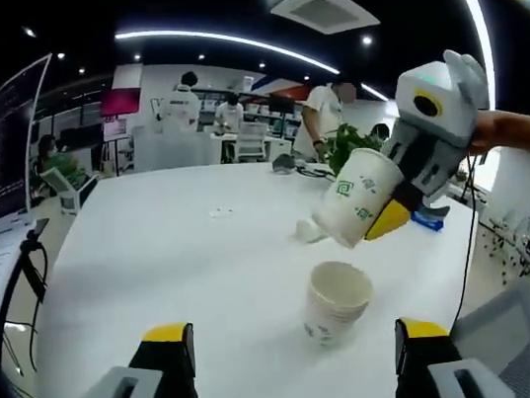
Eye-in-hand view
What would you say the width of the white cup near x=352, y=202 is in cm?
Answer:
That'd be about 5.0 cm.
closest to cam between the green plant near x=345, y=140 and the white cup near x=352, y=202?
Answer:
I'd say the white cup.
